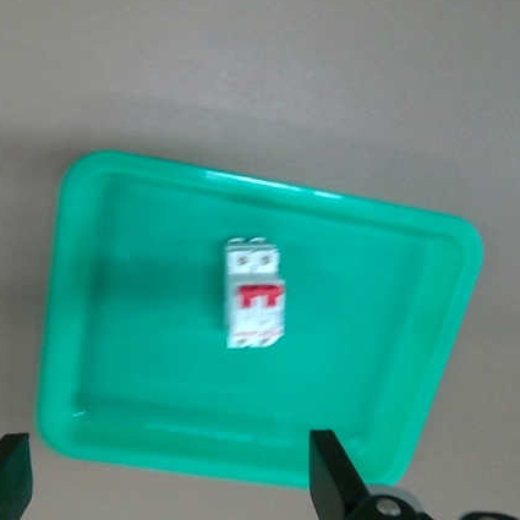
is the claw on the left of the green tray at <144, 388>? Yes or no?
No.

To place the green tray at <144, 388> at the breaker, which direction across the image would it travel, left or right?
Right.

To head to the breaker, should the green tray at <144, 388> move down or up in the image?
Up.

